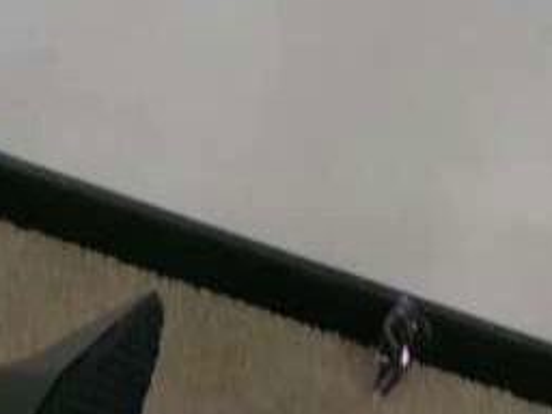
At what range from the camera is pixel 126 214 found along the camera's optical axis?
0.607 meters

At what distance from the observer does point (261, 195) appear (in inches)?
22.76

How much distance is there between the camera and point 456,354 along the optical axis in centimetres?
58.9

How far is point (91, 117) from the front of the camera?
1.915ft

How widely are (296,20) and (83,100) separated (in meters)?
0.179

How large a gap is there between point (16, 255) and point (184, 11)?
215mm

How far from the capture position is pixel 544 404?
0.588m

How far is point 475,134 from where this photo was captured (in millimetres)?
514

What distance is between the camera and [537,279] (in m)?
0.551

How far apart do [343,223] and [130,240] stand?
0.597ft

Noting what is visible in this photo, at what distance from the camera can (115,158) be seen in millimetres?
594

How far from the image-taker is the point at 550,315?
1.844 ft

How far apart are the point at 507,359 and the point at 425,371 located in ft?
0.237

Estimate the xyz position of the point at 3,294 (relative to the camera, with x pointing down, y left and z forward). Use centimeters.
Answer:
(5.4, 21.0, 58.2)

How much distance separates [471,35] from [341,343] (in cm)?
22.7

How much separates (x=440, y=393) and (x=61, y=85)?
1.169 feet

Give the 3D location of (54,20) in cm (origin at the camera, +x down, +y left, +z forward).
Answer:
(-9.9, 15.8, 55.6)

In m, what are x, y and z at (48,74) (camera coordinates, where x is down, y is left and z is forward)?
(-0.073, 0.169, 0.577)
